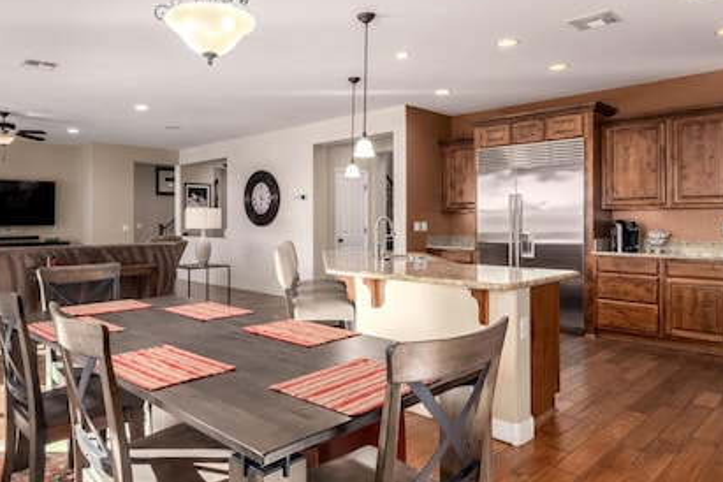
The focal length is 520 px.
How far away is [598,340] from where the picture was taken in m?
5.64

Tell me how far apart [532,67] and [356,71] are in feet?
5.35

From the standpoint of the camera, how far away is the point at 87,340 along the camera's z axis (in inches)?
51.8

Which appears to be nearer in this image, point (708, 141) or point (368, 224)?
point (708, 141)

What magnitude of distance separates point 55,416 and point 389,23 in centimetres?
322

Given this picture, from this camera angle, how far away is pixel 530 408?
3207 mm

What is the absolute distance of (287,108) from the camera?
6.52m

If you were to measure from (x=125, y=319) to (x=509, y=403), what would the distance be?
2.10 metres

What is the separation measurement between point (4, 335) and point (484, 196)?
5.31 metres

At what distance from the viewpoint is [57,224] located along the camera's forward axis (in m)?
9.16

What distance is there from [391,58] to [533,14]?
128 centimetres

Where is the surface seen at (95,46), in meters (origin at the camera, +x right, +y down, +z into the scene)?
(-2.20, -1.61, 3.97)

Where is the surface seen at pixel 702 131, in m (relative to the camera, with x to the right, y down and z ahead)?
(3.14, -1.05, 5.29)

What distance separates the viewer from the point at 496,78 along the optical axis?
17.7 ft

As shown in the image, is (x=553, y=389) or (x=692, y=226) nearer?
(x=553, y=389)

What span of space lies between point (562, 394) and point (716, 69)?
144 inches

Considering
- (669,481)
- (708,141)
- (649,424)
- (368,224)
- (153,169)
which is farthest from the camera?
(153,169)

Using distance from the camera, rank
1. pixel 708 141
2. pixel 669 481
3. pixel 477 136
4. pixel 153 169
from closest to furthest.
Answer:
pixel 669 481 < pixel 708 141 < pixel 477 136 < pixel 153 169

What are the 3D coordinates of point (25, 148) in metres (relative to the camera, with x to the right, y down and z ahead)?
(-6.12, -1.68, 8.67)

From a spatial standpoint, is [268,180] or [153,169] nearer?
[268,180]

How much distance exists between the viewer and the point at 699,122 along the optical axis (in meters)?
5.30

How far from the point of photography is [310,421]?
1267 mm

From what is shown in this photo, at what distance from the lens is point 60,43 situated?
3.86 metres
